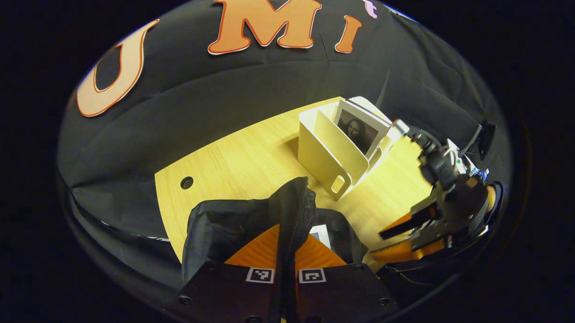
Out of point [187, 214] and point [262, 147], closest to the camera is point [187, 214].
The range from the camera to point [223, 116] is 50.8 cm.
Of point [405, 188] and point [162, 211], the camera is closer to point [162, 211].
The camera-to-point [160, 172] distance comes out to 47.6 cm.
